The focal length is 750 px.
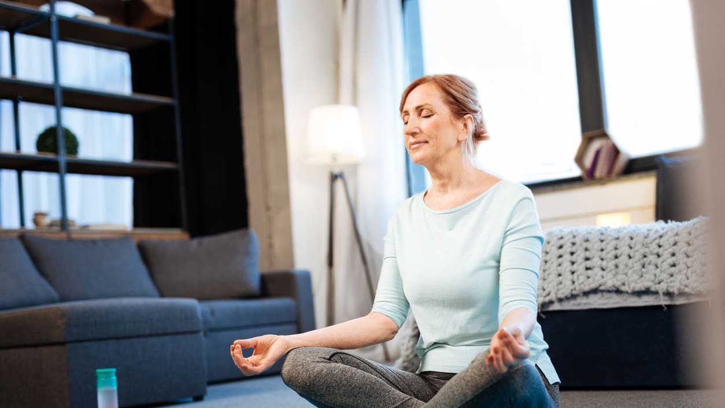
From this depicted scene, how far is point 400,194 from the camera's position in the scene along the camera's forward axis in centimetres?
469

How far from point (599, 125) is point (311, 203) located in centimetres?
187

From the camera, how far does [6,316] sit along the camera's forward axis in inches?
117

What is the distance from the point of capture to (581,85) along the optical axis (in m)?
4.09

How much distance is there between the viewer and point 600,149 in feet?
12.7

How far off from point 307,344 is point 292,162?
133 inches

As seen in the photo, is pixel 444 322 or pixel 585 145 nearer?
pixel 444 322

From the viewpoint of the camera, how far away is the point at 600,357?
2654 mm

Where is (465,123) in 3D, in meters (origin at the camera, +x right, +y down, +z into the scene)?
(0.22, -0.17, 1.60)

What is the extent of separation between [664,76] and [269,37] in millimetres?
2456

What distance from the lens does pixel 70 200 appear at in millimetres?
5020

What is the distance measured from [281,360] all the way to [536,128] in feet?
6.34

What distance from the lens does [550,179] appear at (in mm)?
4297

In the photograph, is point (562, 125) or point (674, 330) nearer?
point (674, 330)

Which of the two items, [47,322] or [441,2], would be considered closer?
[47,322]

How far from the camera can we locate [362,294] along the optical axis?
4680 mm

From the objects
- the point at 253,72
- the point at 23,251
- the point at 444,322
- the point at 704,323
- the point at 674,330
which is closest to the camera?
the point at 704,323

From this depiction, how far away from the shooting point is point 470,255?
1470 millimetres

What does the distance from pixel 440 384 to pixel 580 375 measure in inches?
54.0

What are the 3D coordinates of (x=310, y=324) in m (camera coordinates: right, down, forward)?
(-0.29, 0.67, 4.20)

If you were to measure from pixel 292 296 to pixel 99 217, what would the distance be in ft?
5.73

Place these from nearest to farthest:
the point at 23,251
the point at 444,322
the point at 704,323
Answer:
the point at 704,323
the point at 444,322
the point at 23,251

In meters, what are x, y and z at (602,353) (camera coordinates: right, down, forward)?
(0.84, 0.52, 2.65)
